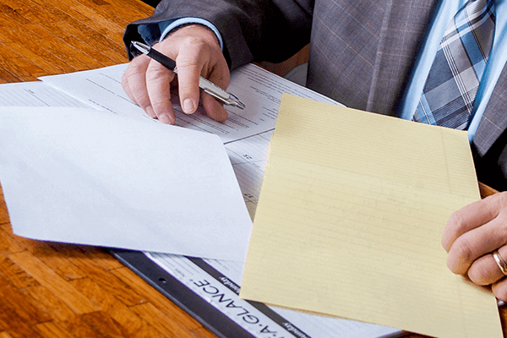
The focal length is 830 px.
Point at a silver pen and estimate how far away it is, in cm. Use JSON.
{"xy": [201, 80], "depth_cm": 84.6}
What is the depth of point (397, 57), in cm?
104.1
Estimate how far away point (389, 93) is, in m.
1.054
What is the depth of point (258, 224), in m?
0.655
